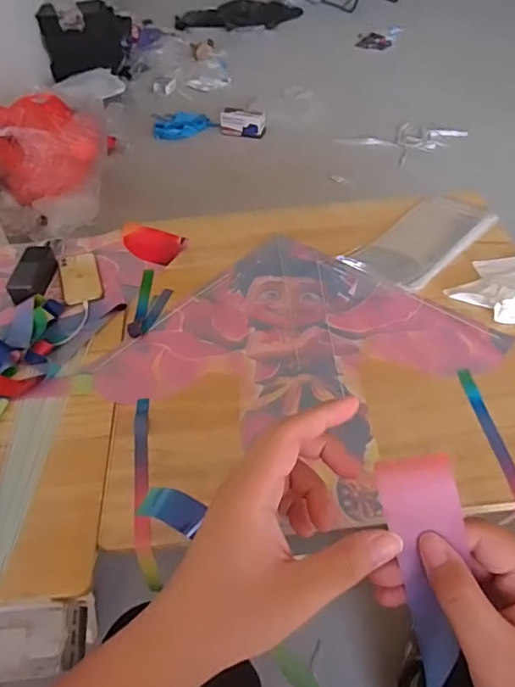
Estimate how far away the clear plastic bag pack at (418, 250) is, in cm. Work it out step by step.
Edge pixels: (338, 258), (497, 217)
Real span parallel to the image plane ~ 34.4 cm
Apparent span = sqrt((497 - 338)**2 + (258 - 217)**2) = 164 px
Focal length ~ 540 px
Depth = focal length * real span / apparent span = 540 * 34.4 / 164 = 113.3 cm
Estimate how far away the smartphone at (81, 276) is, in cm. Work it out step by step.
Edge pixels: (73, 255), (83, 304)
Real span parallel to the image plane ~ 10.1 cm
Apparent span = sqrt((83 - 73)**2 + (304 - 255)**2) = 50 px
Depth = focal length * real span / apparent span = 540 * 10.1 / 50 = 109.1 cm
